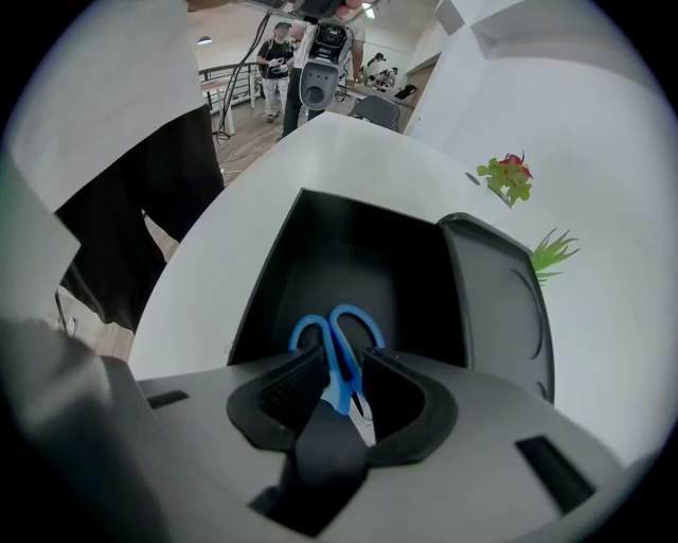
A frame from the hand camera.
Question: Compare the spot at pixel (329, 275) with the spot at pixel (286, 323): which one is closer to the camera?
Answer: The spot at pixel (286, 323)

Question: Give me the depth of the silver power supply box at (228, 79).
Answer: I can't tell, because I don't see any silver power supply box.

